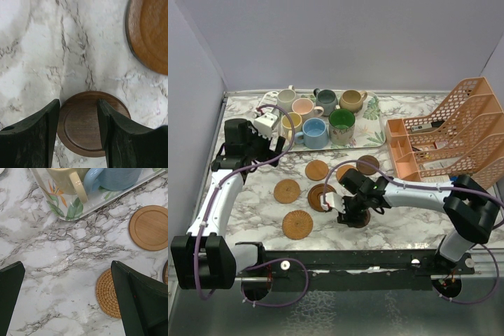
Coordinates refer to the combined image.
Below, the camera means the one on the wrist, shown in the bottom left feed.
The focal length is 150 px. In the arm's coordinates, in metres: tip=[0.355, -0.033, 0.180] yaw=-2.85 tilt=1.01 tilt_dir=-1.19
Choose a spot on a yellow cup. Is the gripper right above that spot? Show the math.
Yellow cup: at (65, 170)
Where the gripper would land: (82, 264)
Error right in the image ≈ -0.014 m
Error up in the image ≈ 0.143 m
Image right, in the arm's axes = (cos(yaw), sin(yaw)) = (cos(-2.85), sin(-2.85)) = (-0.958, -0.287)
Image up, in the arm's axes = (-sin(yaw), cos(yaw)) = (0.287, -0.958)
Move = error right × image right + error up × image up = -0.014 × (-0.958, -0.287) + 0.143 × (0.287, -0.958) = (0.054, -0.133) m
New position = tip + move = (0.355, -0.033) + (0.054, -0.133) = (0.409, -0.166) m
Distance to move = √(0.054² + (-0.133)²) = 0.144 m
Lined up (within 0.02 m)? 0.144 ≥ 0.02, so no
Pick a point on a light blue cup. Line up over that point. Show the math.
Light blue cup: at (119, 168)
Where the gripper would land: (82, 264)
Error right in the image ≈ 0.068 m
Error up in the image ≈ 0.148 m
Image right, in the arm's axes = (cos(yaw), sin(yaw)) = (cos(-2.85), sin(-2.85)) = (-0.958, -0.287)
Image up, in the arm's axes = (-sin(yaw), cos(yaw)) = (0.287, -0.958)
Move = error right × image right + error up × image up = 0.068 × (-0.958, -0.287) + 0.148 × (0.287, -0.958) = (-0.023, -0.161) m
New position = tip + move = (0.355, -0.033) + (-0.023, -0.161) = (0.332, -0.194) m
Distance to move = √((-0.023)² + (-0.161)²) = 0.163 m
Lined up before moving (within 0.02 m)? 0.163 ≥ 0.02, so no
